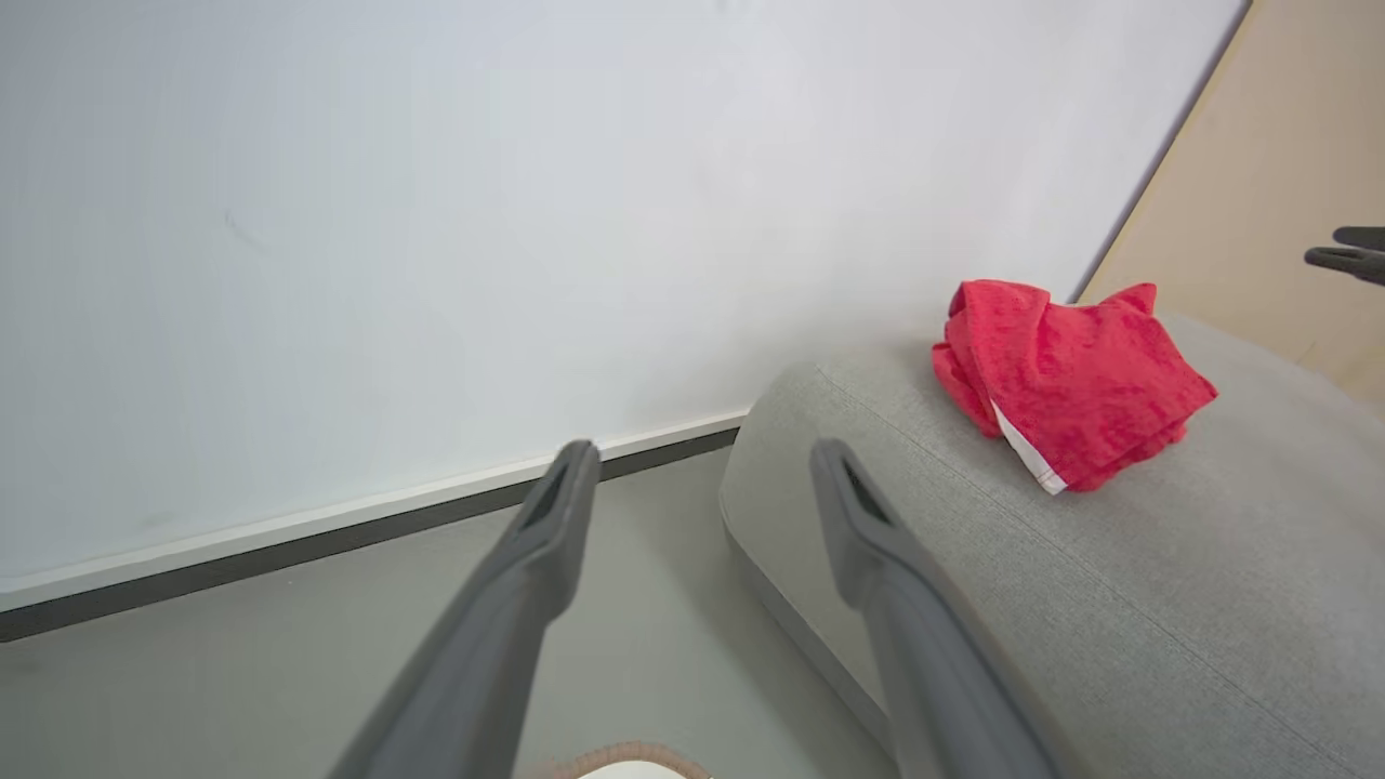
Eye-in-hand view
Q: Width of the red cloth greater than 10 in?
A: no
